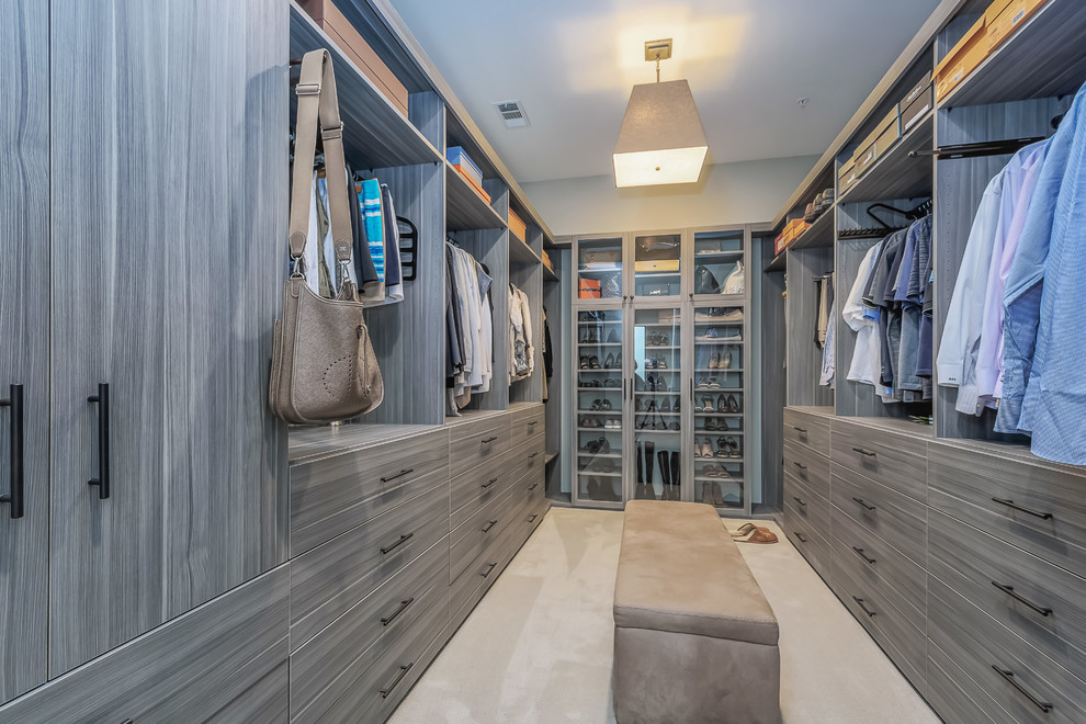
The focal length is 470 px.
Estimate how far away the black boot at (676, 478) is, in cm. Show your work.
Edges: (675, 451), (675, 500)
True span ≈ 40.0 cm
Span in pixels = 500 - 451 = 49 px
Distance = focal length · true span / span in pixels = 470 · 40.0 / 49 = 383.7 cm
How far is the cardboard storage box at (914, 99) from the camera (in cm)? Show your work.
Edges: (930, 71), (901, 134)
True span ≈ 26.3 cm
Span in pixels = √((930 - 901)² + (134 - 71)²) = 69 px
Distance = focal length · true span / span in pixels = 470 · 26.3 / 69 = 179.1 cm
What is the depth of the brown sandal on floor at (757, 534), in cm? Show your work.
Edges: (731, 533), (777, 538)
True span ≈ 31.6 cm
Span in pixels = √((777 - 731)² + (538 - 533)²) = 46 px
Distance = focal length · true span / span in pixels = 470 · 31.6 / 46 = 322.9 cm
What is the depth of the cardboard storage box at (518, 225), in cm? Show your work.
Edges: (510, 207), (524, 242)
True span ≈ 25.3 cm
Span in pixels = √((524 - 510)² + (242 - 207)²) = 38 px
Distance = focal length · true span / span in pixels = 470 · 25.3 / 38 = 312.9 cm
